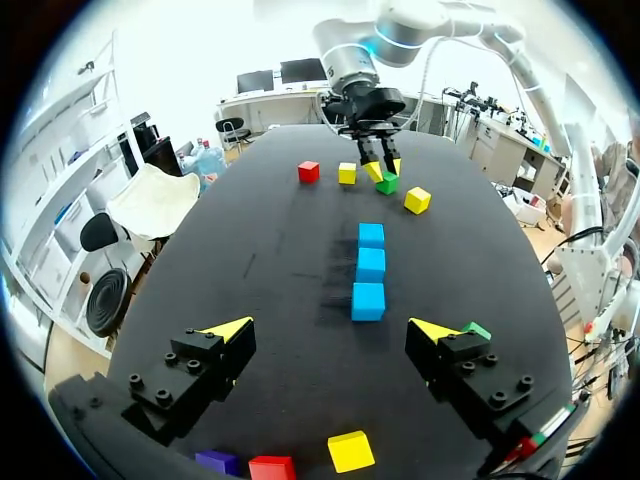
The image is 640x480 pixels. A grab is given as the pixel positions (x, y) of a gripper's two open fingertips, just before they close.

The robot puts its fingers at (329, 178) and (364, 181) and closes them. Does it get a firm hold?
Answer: No

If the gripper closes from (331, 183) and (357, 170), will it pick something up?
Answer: Yes

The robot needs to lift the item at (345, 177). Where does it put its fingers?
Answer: [[330, 182], [360, 171]]

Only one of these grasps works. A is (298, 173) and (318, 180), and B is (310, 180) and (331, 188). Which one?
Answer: A

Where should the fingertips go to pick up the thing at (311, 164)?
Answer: [[294, 177], [324, 174]]

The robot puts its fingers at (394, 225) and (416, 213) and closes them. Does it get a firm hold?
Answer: No

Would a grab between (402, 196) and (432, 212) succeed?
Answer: Yes

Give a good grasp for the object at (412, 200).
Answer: [[403, 198], [429, 211]]

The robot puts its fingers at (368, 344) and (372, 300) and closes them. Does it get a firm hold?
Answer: No

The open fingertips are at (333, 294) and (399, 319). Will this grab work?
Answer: Yes

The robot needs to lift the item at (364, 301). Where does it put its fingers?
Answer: [[340, 307], [390, 305]]

